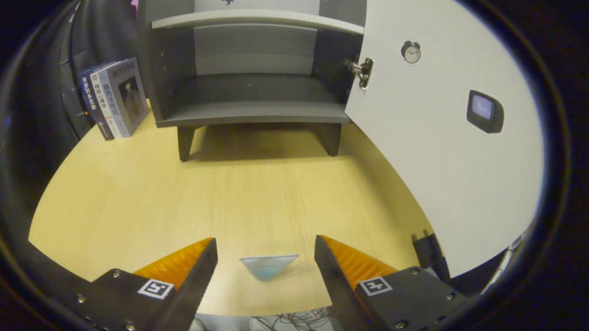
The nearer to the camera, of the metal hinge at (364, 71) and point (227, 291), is point (227, 291).
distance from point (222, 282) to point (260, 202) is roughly 0.166 m
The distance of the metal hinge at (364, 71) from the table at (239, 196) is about 0.334 m.
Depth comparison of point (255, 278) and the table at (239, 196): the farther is the table at (239, 196).
